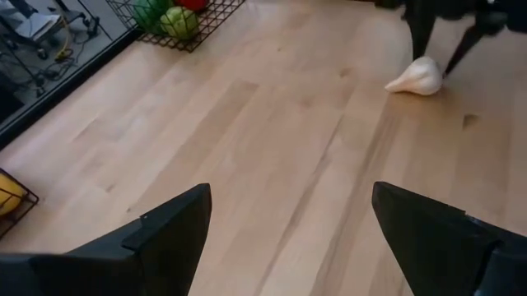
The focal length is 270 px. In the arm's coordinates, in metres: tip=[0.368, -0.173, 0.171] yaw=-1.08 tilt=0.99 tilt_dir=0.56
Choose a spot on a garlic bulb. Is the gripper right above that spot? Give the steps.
Garlic bulb: pixel (418, 77)
Spot straight below the gripper: (297, 281)
Error right in the picture ≈ 0.171 m
Error up in the picture ≈ 0.226 m
Picture right, in the arm's axes = (cos(yaw), sin(yaw)) = (cos(-1.08), sin(-1.08)) = (0.471, -0.882)
Picture up, in the arm's axes = (-sin(yaw), cos(yaw)) = (0.882, 0.471)
Move = error right * picture right + error up * picture up = 0.171 * (0.471, -0.882) + 0.226 * (0.882, 0.471) = (0.280, -0.044) m
Goal = tip + move = (0.368, -0.173) + (0.280, -0.044) = (0.648, -0.217) m
Length of the move = sqrt(0.280^2 + (-0.044)^2) = 0.283 m
Lined up (within 0.02 m)? 0.283 >= 0.02, so no
